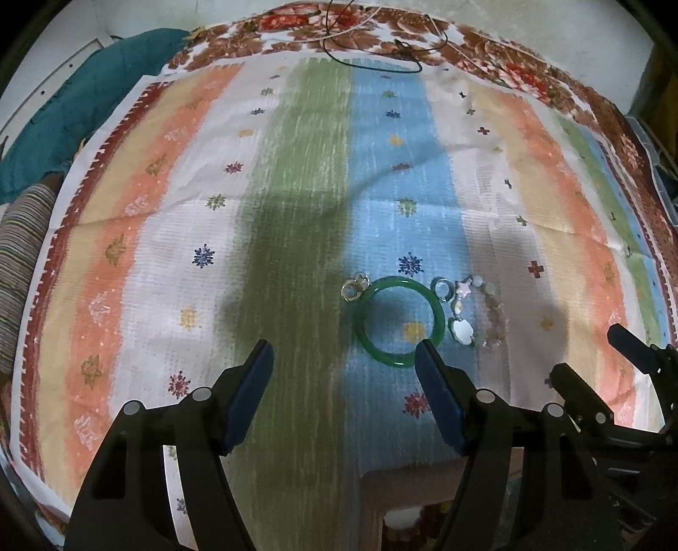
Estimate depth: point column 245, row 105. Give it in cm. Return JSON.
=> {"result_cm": 30.4}
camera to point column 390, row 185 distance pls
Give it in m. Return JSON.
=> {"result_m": 0.250}
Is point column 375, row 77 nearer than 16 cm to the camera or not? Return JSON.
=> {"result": false}
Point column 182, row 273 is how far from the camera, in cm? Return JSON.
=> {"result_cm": 20.4}
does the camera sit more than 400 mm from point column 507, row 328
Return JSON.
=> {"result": false}
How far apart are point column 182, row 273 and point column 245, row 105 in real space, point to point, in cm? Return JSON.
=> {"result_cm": 27.2}
